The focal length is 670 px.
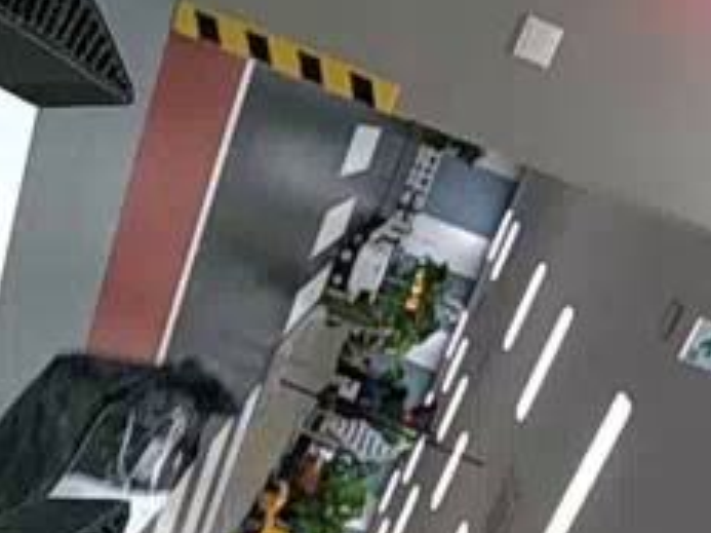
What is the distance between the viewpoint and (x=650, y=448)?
3.437 meters

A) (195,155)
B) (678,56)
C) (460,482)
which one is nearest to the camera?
(678,56)

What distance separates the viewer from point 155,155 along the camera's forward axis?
9.774 feet

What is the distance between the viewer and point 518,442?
17.893ft

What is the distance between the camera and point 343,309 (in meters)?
7.504

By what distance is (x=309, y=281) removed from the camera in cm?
586.2

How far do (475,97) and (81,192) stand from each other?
1276 mm

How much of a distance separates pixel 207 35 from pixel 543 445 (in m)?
3.903

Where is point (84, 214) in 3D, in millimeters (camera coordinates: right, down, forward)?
(-868, -166, 2184)

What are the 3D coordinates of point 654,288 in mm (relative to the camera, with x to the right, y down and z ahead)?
(1907, 138, 4172)

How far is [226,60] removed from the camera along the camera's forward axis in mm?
2899

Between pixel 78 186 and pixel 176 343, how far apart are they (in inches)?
58.69

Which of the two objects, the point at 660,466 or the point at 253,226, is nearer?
the point at 660,466

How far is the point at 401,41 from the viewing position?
2.138 m

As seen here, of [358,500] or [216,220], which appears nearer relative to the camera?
[216,220]

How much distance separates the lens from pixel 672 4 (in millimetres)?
2007

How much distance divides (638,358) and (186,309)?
2.666m

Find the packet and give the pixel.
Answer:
(26, 435)
